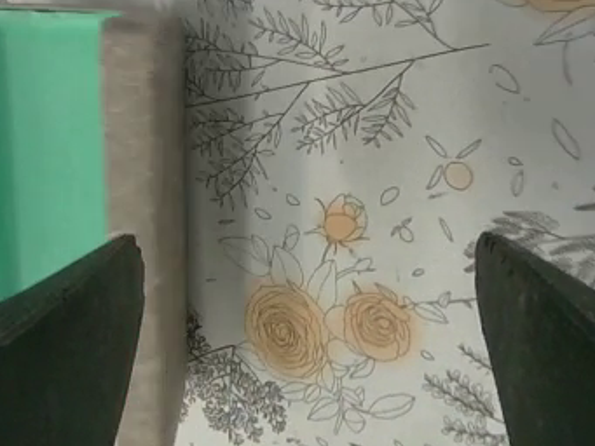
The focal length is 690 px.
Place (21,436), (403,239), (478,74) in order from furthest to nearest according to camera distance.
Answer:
(403,239)
(478,74)
(21,436)

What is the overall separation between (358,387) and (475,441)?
4.6 cm

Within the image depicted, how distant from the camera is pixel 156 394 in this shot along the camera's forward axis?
25.9 centimetres

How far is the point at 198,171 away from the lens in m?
0.27

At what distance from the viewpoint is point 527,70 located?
192 millimetres

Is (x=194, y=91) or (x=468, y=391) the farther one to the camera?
(x=194, y=91)

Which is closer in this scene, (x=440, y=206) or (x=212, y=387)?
(x=440, y=206)

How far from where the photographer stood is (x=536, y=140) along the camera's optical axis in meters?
0.20

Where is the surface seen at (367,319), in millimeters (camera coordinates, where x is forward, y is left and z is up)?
(249, -25, -34)

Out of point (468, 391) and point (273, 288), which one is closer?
point (468, 391)

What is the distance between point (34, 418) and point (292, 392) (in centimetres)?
19.2

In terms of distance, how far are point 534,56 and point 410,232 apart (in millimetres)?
70

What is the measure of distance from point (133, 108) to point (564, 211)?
0.453 ft

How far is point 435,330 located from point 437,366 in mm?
13

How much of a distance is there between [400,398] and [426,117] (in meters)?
0.10

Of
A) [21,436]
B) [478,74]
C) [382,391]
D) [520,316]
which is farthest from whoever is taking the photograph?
[382,391]

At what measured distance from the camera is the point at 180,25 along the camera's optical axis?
0.26 m

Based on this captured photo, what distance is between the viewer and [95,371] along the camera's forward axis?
11.8cm

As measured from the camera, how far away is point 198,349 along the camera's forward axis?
30.2cm

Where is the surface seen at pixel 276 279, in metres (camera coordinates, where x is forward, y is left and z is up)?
(0.267, 0.008, -0.021)

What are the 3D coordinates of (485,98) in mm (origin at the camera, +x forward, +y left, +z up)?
(201, -57, 37)

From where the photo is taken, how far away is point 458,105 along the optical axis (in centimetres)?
20.7

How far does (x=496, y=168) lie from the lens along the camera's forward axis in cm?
20.6
